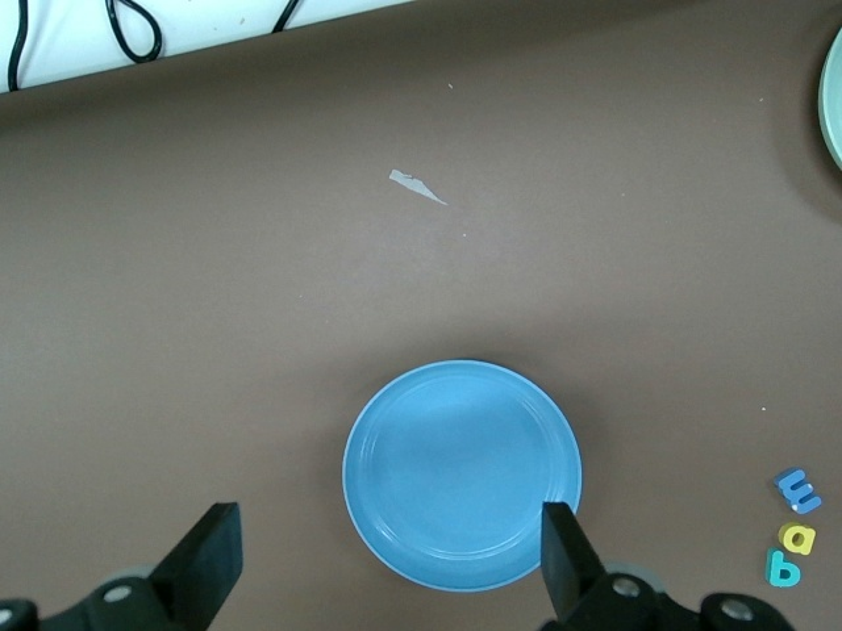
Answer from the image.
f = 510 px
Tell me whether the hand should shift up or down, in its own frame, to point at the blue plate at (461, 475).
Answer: Down.
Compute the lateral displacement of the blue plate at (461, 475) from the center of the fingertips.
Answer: 41 millimetres right.
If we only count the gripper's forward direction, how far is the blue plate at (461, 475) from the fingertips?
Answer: 269 millimetres.
